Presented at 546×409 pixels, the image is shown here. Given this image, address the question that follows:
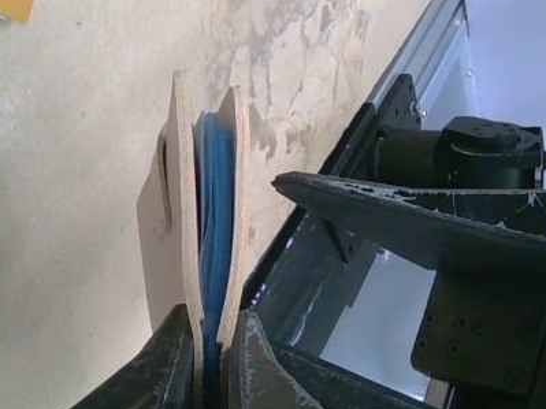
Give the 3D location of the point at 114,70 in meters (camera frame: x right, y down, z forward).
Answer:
(-0.080, -0.067, 0.295)

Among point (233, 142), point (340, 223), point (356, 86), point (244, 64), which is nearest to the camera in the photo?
point (233, 142)

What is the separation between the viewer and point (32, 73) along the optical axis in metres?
0.256

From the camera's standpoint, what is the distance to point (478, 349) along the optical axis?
192 millimetres

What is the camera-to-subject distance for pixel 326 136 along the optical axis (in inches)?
19.15

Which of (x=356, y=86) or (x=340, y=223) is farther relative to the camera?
(x=356, y=86)

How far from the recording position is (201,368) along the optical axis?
0.375 feet

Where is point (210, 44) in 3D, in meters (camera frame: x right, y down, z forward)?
(-0.038, -0.096, 0.354)

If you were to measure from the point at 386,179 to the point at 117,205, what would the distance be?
285 mm

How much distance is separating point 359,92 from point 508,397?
0.386m

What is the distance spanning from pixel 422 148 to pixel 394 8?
16.1 centimetres

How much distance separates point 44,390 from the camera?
276 millimetres

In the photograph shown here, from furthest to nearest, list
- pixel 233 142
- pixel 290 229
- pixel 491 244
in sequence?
1. pixel 290 229
2. pixel 491 244
3. pixel 233 142

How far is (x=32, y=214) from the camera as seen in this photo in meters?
0.262

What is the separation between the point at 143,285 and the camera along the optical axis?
1.067 feet

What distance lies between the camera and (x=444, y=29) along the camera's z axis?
0.678 meters

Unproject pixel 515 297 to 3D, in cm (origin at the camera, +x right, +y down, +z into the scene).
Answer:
(7.7, 3.0, 19.0)

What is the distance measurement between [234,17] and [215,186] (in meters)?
0.270

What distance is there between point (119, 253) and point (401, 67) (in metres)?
0.391

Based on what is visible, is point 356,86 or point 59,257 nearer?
point 59,257

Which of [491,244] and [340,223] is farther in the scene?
[340,223]

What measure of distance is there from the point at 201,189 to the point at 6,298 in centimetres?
17.0

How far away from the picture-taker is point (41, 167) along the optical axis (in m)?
0.264
